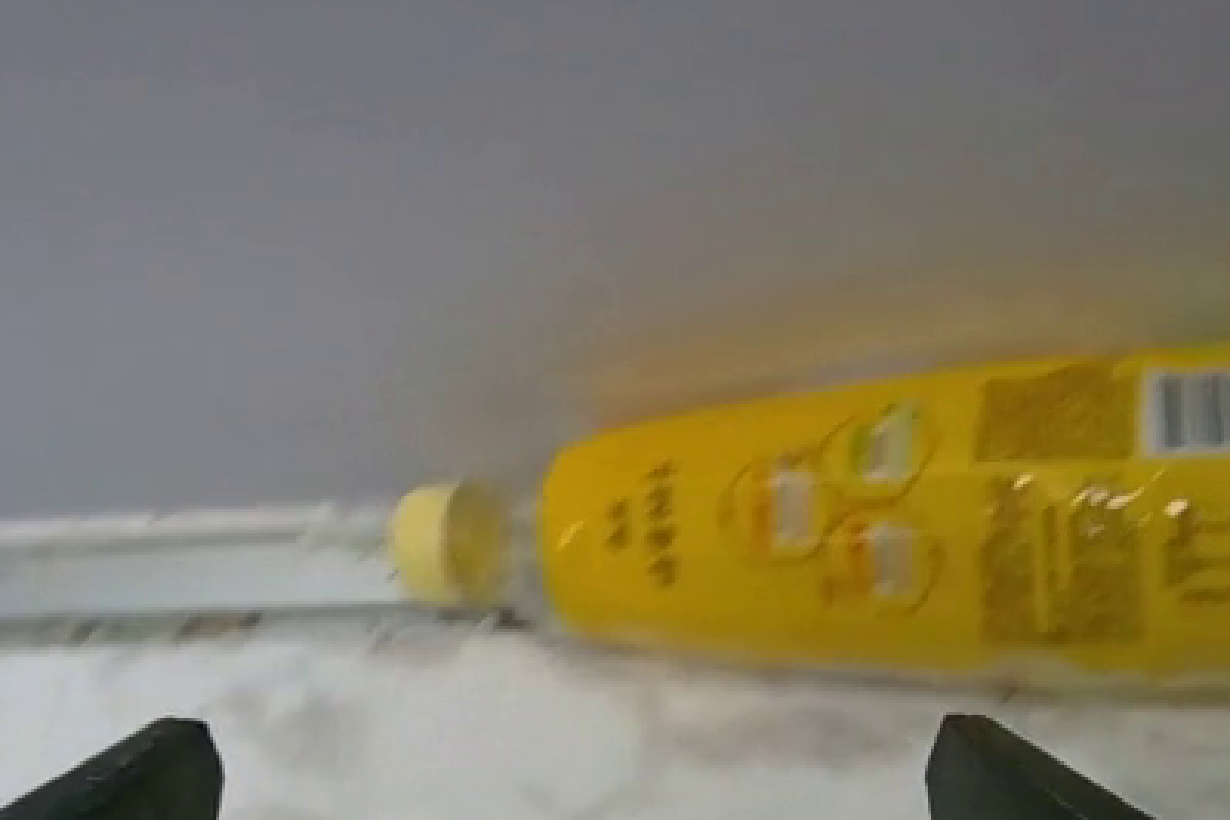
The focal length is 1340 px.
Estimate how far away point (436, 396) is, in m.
0.312
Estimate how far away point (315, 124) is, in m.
0.230
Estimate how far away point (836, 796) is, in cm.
30.0
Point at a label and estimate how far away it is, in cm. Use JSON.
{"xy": [1129, 516], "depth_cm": 23.6}
